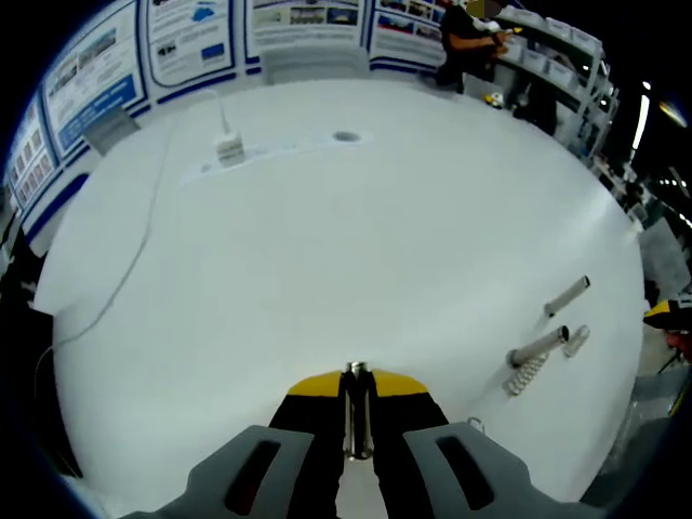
(1) Which is farther away in this picture, the surface at (386,116) or the surface at (370,301)?
Solution: The surface at (386,116).
(2) Which is farther away in this picture, the surface at (316,229) or the surface at (441,313)?
Solution: The surface at (316,229).
(3) Measure the straight-line distance from the surface at (517,412) to the surface at (386,116).
Solution: 50.8 cm.
(4) distance from camera to the surface at (284,364)?
Solution: 13.2 cm.
(5) Estimate how far from the lens the surface at (517,412) is.
Solution: 11.3 cm.
(6) please estimate depth for the surface at (330,357)
Solution: 13.8 cm.
(7) In three-dimensional space, how far apart are the surface at (330,357) and the surface at (316,229)?
Solution: 10.9 cm.
